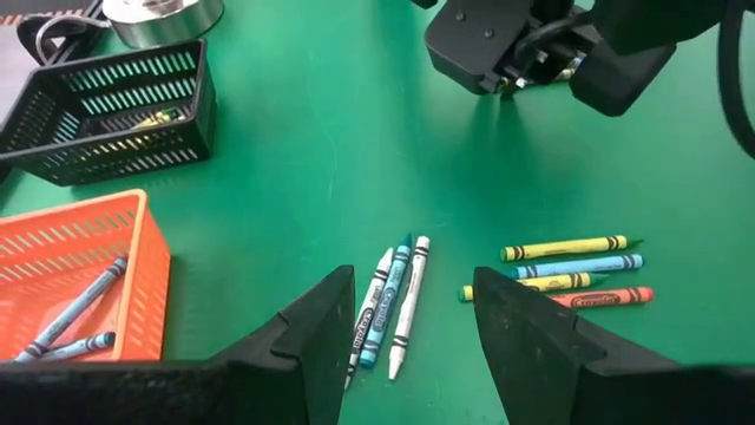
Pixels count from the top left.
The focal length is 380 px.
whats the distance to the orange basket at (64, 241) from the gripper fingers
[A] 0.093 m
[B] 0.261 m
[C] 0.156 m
B
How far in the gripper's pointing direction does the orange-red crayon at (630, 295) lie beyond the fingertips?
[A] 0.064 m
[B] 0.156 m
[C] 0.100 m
C
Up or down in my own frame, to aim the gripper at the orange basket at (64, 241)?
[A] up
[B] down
B
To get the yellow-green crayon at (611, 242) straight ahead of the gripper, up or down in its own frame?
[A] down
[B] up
A
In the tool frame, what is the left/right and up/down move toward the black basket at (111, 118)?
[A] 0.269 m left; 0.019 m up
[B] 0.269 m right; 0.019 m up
A
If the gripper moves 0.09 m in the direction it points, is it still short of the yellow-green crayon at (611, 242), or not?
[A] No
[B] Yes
B
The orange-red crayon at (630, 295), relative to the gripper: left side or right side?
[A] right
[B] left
A
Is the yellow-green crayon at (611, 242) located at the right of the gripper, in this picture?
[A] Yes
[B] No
A
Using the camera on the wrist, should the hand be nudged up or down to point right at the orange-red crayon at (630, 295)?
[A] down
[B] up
A
